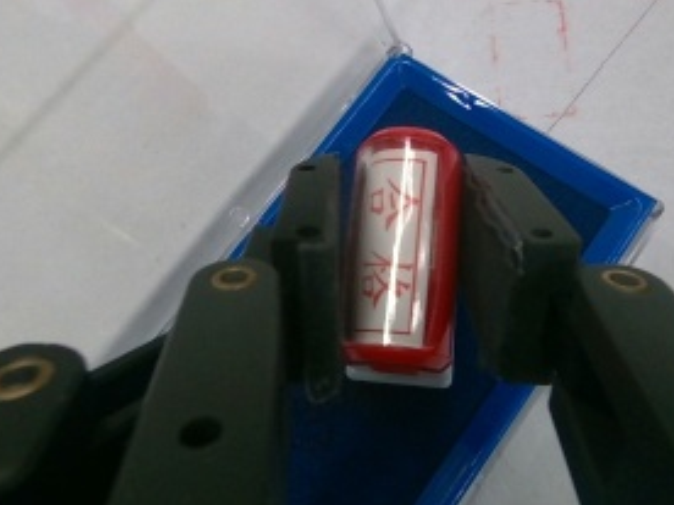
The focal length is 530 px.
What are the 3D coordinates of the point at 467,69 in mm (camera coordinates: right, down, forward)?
(42, -58, 166)

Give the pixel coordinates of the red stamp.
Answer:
(399, 257)

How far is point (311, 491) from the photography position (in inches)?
5.05

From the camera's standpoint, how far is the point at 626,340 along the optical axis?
63 mm

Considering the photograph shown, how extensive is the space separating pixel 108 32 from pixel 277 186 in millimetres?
88

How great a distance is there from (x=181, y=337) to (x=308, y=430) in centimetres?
7.5

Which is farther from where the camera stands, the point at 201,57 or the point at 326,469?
the point at 201,57

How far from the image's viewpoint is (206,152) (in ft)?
0.563

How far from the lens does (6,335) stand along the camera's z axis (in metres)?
0.165

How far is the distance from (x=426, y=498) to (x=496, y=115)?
3.94 inches

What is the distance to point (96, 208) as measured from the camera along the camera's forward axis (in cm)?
17.2

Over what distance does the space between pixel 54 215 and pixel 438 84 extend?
0.126 meters

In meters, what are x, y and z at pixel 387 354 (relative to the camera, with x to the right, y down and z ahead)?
(0.009, 0.019, 0.097)

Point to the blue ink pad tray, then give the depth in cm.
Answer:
(592, 220), 13.4 cm

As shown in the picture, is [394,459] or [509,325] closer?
[509,325]

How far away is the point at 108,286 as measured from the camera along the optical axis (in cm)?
16.4

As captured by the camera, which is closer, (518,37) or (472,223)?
(472,223)

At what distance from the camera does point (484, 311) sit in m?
0.093

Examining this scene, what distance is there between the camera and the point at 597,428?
67 mm
